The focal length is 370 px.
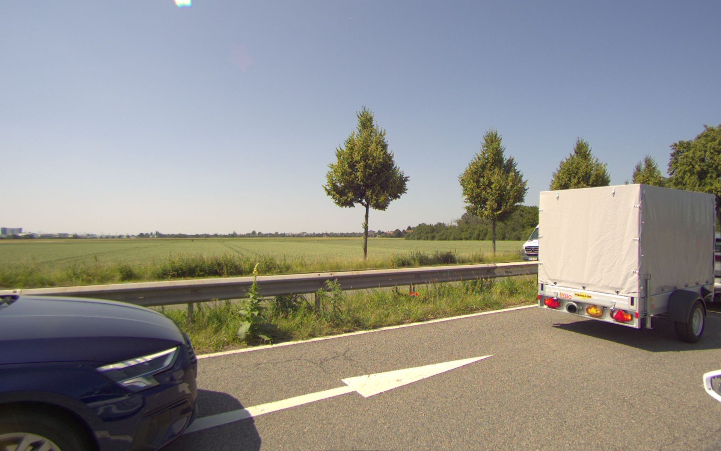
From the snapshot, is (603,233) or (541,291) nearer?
(603,233)

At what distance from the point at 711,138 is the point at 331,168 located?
58.9 metres

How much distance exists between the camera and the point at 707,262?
234 inches

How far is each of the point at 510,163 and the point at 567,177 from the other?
1056 cm

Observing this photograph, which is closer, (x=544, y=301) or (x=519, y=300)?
(x=544, y=301)

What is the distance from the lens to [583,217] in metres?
5.21

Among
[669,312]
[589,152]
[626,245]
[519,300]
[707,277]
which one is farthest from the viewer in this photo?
[589,152]

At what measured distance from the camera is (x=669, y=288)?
5.17 meters

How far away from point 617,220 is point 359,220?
64.2 feet

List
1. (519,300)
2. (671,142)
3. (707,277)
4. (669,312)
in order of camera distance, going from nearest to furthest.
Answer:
(669,312) → (707,277) → (519,300) → (671,142)

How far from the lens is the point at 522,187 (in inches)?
1175

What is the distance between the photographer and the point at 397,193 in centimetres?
2477

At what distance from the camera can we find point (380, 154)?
22.9 m

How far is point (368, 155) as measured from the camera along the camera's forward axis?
21.8 metres

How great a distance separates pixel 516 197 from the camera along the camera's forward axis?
30035 mm

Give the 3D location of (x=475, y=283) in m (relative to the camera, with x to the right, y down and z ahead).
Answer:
(2.41, 1.14, 7.92)

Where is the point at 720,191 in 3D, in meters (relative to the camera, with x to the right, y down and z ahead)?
(50.22, -4.98, 51.99)

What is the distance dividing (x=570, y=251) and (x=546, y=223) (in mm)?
528

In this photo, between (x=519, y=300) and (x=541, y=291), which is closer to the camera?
(x=541, y=291)

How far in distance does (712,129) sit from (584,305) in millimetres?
66878

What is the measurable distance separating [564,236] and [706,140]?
66.4 meters

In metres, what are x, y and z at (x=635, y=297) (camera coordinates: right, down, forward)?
(3.49, 0.85, 4.74)

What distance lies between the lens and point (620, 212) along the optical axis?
4811 millimetres
